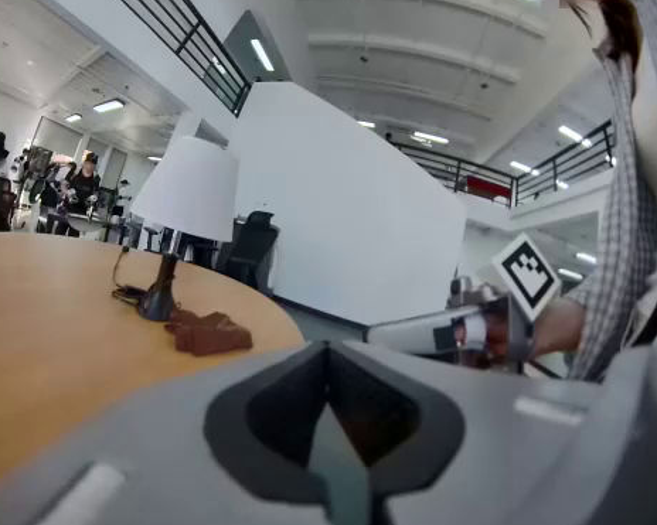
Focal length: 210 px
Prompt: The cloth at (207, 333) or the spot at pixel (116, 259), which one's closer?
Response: The cloth at (207, 333).

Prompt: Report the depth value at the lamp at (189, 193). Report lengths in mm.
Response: That's 291 mm.

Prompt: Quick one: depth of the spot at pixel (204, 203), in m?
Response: I'd estimate 0.309 m.

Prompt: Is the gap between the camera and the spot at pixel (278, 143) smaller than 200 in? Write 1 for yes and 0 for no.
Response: 1

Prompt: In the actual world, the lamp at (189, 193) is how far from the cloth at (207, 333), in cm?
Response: 23.8 cm or so.

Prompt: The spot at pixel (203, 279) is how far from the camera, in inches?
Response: The depth is 27.5 in.

